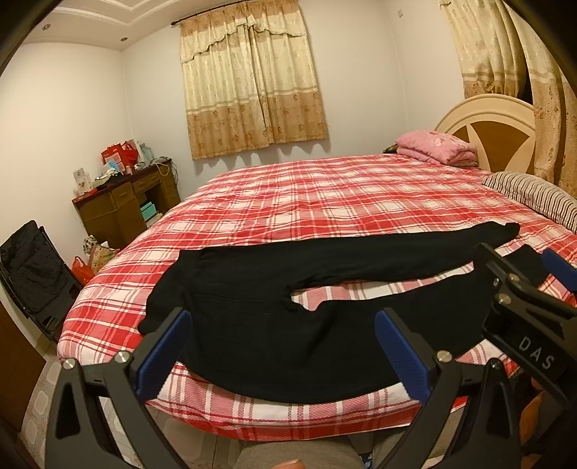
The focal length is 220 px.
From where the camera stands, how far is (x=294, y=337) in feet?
0.88

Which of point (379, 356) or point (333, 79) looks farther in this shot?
point (333, 79)

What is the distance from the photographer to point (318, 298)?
1.073ft

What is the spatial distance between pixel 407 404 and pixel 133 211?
210.0 cm

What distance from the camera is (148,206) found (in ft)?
6.33

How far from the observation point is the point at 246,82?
70.09 inches

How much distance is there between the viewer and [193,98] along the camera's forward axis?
1.87 m

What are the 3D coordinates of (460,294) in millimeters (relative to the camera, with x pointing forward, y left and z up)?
(256, -279, -76)

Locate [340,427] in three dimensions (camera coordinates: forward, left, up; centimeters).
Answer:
(19.2, -7.1, -21.8)

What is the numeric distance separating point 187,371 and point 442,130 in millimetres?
2145

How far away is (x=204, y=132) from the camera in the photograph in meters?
2.06

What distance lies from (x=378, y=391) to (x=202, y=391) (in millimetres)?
214

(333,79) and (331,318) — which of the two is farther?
(333,79)

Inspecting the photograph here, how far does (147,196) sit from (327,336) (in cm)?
246.2

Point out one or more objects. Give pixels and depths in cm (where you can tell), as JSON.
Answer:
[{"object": "black chair", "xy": [32, 271]}, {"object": "red plaid bed", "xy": [325, 195], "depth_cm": 73.3}, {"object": "cluttered wooden desk", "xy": [123, 202], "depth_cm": 148.3}]

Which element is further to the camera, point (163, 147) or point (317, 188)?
point (163, 147)

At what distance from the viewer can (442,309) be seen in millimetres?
247

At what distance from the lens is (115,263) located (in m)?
0.48
